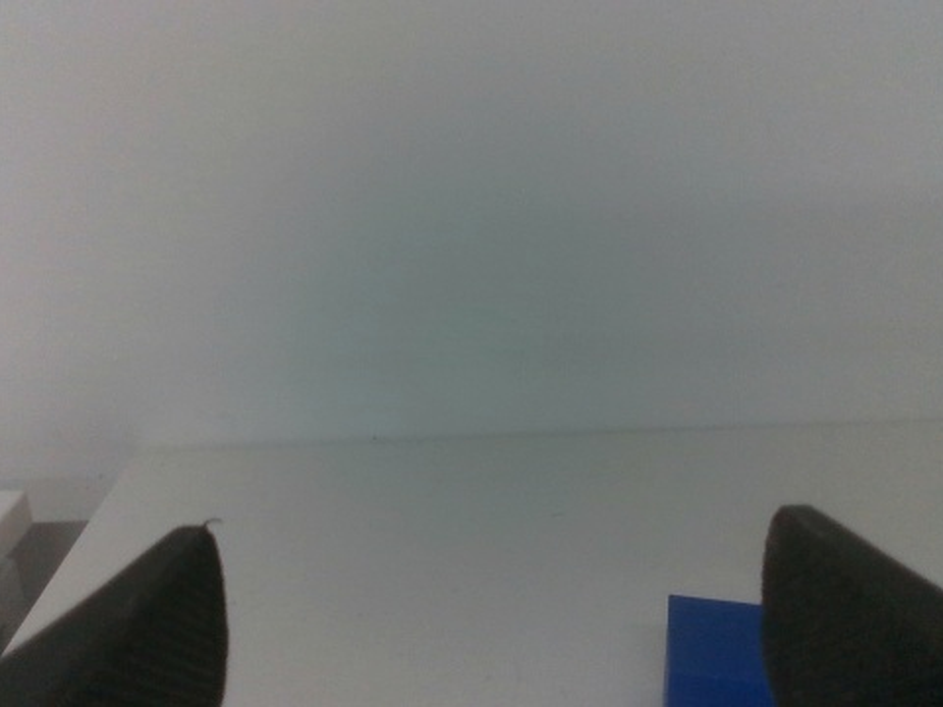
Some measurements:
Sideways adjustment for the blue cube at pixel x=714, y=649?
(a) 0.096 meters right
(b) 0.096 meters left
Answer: (a) 0.096 meters right
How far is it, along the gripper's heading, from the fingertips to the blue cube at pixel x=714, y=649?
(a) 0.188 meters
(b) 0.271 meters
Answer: (a) 0.188 meters
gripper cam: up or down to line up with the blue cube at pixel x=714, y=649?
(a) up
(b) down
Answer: (b) down
